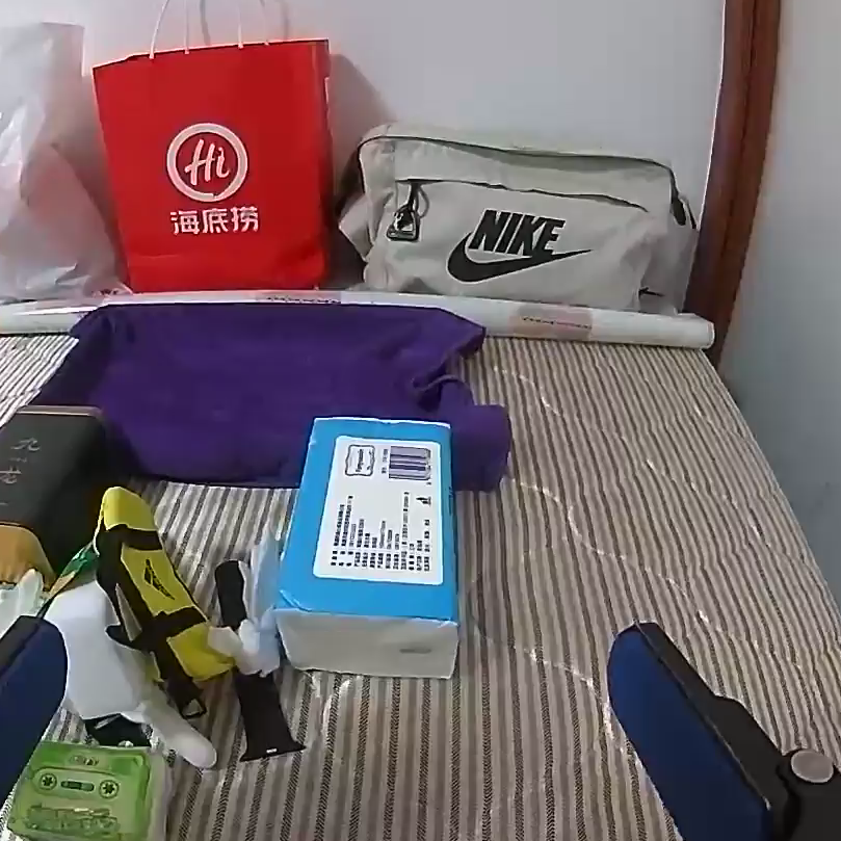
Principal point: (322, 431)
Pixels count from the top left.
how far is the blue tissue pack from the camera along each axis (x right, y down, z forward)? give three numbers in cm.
[1.5, 6.5, 31.5]
